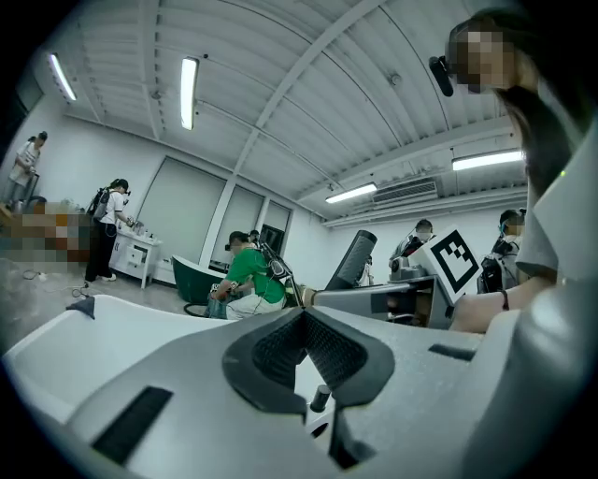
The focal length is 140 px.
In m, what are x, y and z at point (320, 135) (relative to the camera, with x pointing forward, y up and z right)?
(1.872, 1.599, 0.314)

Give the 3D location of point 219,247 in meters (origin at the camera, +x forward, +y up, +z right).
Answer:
(2.948, -0.194, -1.854)

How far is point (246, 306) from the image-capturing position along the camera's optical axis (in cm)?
114.0

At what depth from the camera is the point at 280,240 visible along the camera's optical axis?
3842 mm

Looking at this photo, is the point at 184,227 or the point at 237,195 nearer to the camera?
the point at 184,227

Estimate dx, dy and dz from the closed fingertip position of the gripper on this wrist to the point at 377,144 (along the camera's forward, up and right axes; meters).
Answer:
(1.637, 1.489, 1.166)

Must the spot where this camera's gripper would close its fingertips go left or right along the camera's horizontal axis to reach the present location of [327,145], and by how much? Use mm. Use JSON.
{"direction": "right", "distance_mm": 433}

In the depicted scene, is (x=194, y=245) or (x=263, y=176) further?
(x=263, y=176)

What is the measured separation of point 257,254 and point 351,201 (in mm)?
3051

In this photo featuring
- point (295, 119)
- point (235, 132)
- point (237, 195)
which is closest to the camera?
point (295, 119)

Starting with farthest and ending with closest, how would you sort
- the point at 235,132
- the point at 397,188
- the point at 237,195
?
the point at 237,195, the point at 397,188, the point at 235,132

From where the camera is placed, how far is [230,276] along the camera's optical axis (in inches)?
46.94

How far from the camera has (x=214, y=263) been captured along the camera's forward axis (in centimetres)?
287.9

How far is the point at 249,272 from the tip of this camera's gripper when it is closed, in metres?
1.252

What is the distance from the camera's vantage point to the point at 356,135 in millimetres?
1714

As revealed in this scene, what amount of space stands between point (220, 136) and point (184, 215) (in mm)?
1783

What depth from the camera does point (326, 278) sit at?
14.338 ft

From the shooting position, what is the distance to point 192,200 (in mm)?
2596

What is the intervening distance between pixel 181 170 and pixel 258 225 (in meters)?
2.255

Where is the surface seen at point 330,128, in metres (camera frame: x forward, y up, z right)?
(1.717, 1.603, 0.431)

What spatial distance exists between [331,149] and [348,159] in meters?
0.376

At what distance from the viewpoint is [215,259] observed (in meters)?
2.885

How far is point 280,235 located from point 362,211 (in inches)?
91.64

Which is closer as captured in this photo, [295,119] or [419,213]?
[295,119]

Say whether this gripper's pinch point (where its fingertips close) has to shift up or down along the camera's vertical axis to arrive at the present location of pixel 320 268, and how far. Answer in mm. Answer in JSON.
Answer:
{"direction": "down", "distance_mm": 884}

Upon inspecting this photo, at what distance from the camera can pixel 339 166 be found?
2.477 meters

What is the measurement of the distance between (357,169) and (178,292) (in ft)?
12.600
